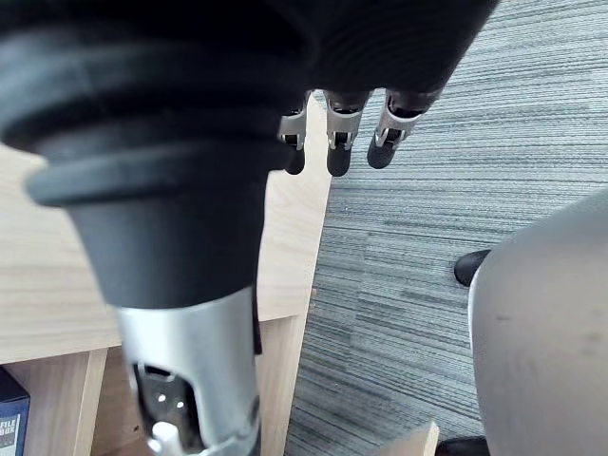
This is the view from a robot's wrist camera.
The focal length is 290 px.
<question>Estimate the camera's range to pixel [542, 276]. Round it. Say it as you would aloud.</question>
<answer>ten centimetres</answer>
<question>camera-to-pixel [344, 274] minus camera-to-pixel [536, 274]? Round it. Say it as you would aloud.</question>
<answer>fifty-five centimetres</answer>
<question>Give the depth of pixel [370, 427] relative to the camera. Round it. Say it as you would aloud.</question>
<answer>fifty-eight centimetres</answer>
